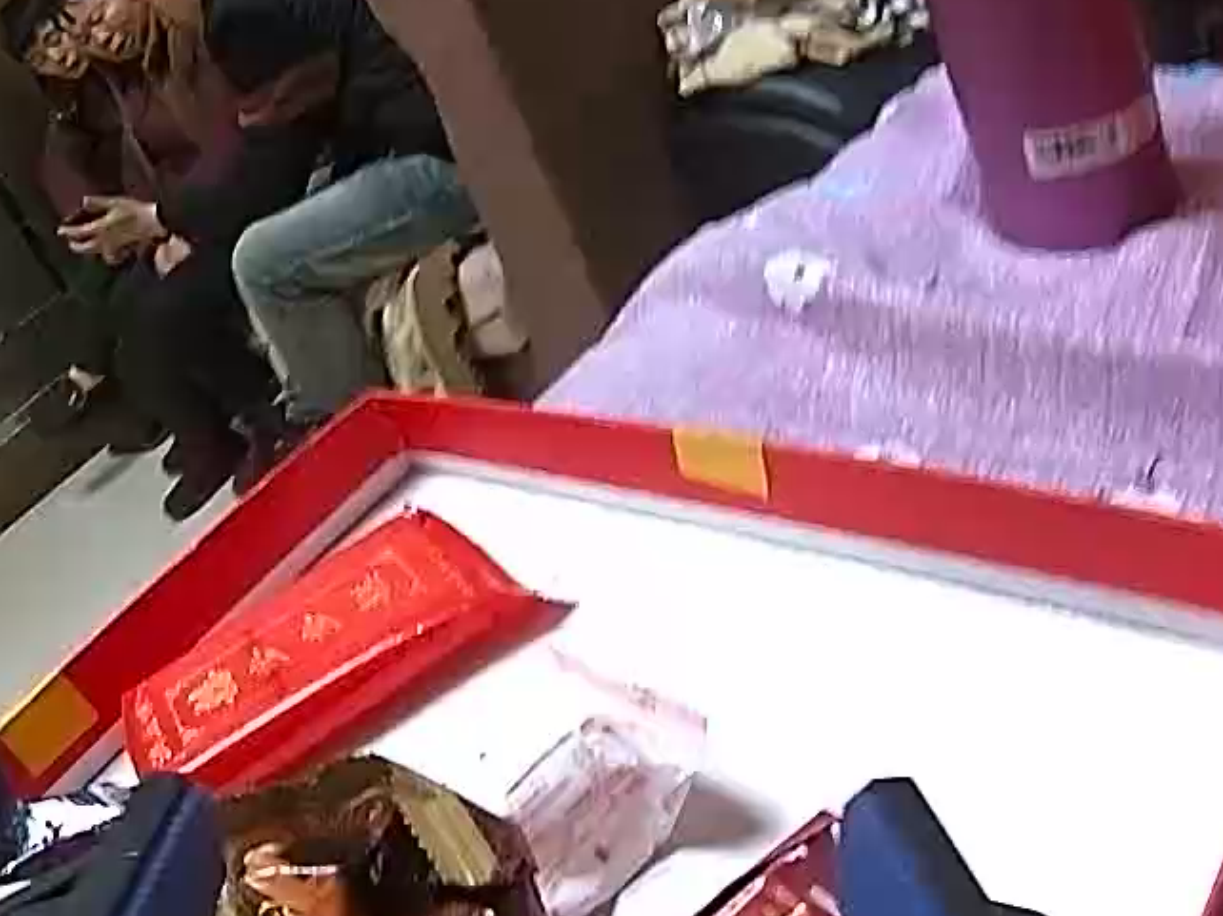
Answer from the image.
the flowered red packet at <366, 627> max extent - 9.5 centimeters.
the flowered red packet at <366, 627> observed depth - 26.9 centimeters.
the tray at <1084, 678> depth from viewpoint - 19.6 centimeters.
